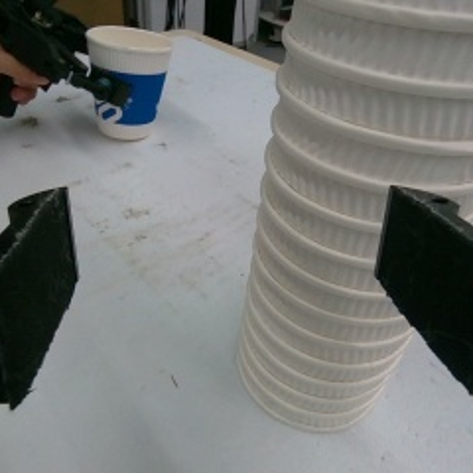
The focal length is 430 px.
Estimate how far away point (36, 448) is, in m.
0.207
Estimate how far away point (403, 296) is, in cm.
9.8
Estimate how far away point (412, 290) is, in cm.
9.4
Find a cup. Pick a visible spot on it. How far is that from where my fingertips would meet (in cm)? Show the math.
Where the fingertips would meet: pixel (226, 261), depth ≈ 11.2 cm
Cup: pixel (127, 50), depth ≈ 37.5 cm
Forward = object depth − fingertip depth = 37.5 − 11.2 = 26.3 cm
Right of the fingertips ≈ -6.6 cm
Down from the fingertips ≈ -17.0 cm
Total distance = √(forward² + right² + down²) = √(26.3² + (-6.6)² + (-17.0)²) = 32.0 cm
